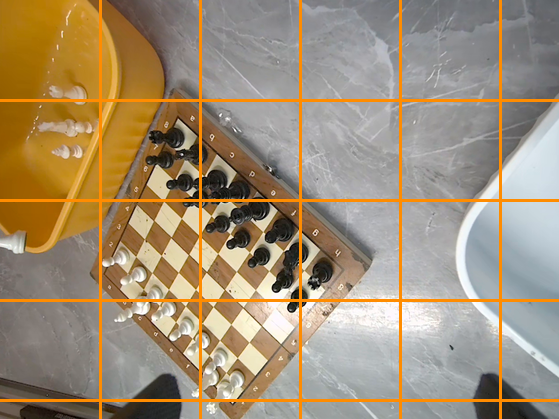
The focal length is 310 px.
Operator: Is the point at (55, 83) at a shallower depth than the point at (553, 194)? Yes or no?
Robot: no
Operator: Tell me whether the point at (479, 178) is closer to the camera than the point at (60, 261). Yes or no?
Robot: yes
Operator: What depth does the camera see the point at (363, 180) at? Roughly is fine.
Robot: 10 in
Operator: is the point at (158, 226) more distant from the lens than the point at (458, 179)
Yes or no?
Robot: yes
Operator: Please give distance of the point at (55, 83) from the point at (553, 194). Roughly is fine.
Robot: 20 in
